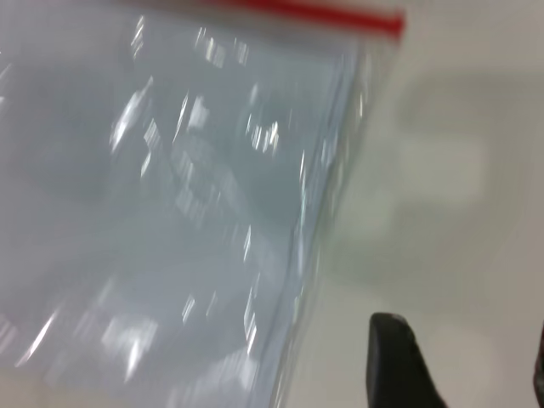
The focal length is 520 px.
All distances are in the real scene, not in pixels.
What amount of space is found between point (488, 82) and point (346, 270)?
0.102 m

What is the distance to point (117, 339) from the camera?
274 millimetres

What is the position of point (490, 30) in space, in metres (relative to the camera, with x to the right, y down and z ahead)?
(0.090, -0.072, 0.212)

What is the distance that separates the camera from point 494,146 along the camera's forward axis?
22.1 centimetres

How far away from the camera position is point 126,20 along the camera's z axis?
0.240 m

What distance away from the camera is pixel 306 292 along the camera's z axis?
251 millimetres

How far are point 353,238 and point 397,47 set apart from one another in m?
0.086

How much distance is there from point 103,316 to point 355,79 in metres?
0.175

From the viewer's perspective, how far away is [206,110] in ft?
0.790

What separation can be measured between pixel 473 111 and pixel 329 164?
2.52 inches

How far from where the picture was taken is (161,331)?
0.270 metres

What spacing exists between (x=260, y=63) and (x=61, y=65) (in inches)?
3.78

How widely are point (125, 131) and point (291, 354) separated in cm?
13.7

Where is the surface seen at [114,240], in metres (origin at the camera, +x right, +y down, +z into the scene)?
(-0.077, 0.016, 0.262)

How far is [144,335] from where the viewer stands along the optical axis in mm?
271

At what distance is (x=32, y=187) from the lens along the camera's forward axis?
0.864ft

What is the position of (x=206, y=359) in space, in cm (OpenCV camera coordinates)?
(-3.2, 7.8, 26.9)

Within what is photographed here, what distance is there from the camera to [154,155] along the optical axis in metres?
0.248
